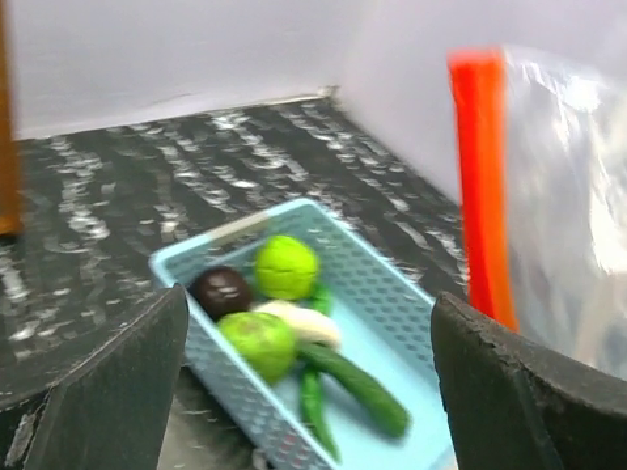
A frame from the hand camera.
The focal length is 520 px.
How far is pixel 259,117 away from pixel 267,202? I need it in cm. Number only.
22.9
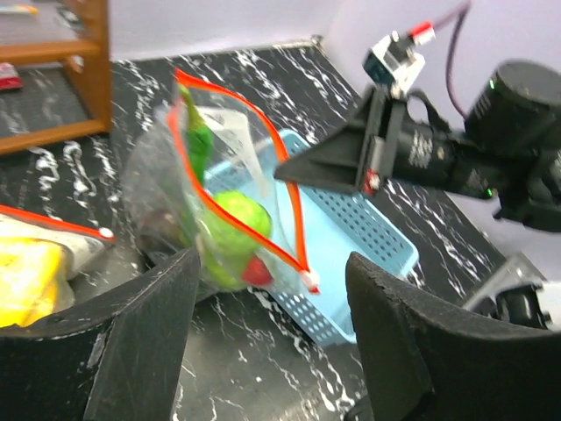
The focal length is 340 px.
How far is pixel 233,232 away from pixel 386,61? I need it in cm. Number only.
20.2
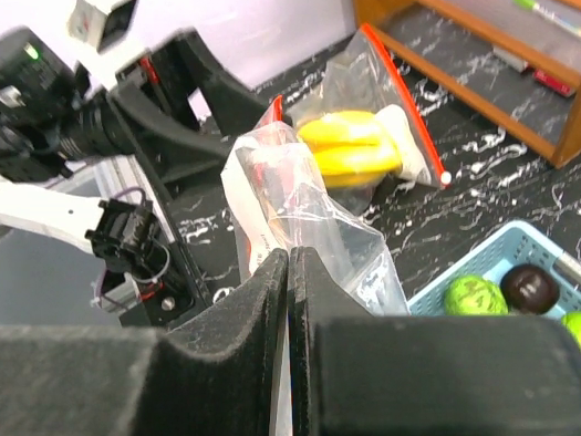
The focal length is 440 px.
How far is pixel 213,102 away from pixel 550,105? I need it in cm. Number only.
57.4
